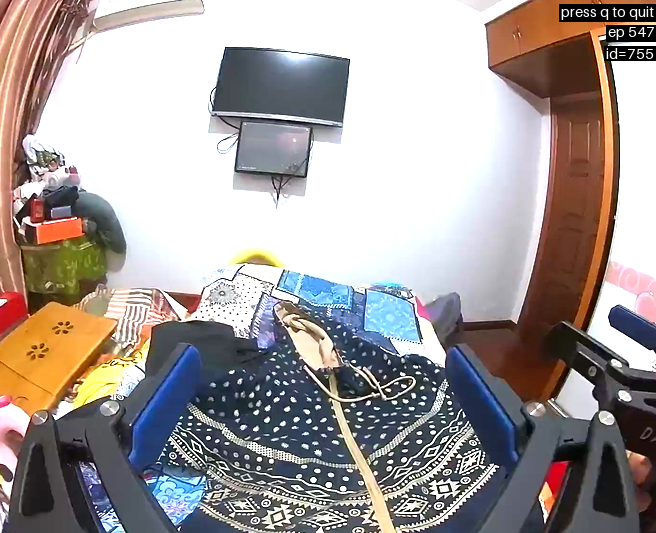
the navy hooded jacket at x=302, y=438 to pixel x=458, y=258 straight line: 1.82 m
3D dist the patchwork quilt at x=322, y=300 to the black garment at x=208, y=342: 0.44 m
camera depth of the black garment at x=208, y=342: 0.58 m
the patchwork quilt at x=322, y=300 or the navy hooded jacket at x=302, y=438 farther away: the patchwork quilt
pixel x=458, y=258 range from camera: 1.91 m
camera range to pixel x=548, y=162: 1.79 m
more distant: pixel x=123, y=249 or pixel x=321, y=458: pixel x=123, y=249
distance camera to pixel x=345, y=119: 1.53 m
